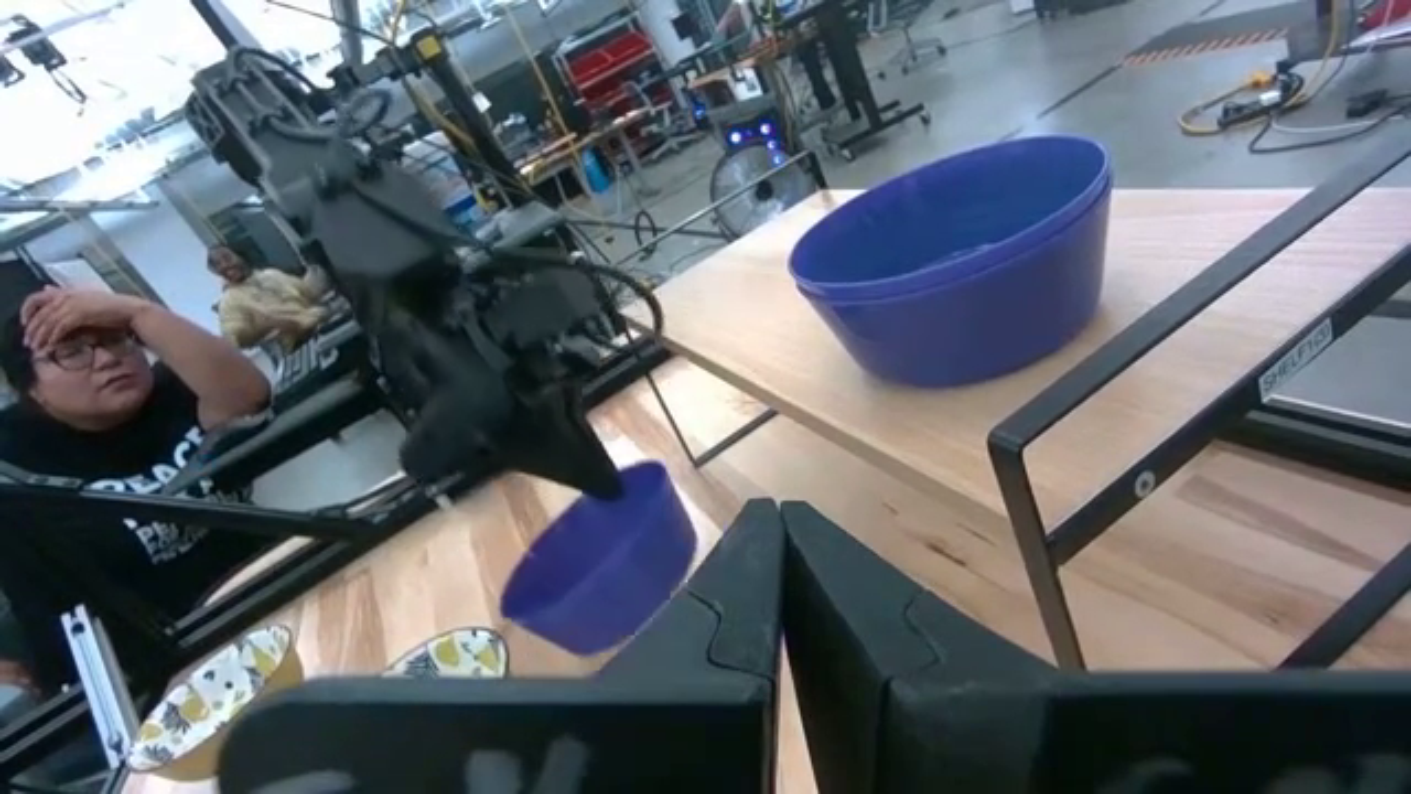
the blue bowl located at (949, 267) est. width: 10 cm
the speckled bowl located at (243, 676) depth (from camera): 57 cm
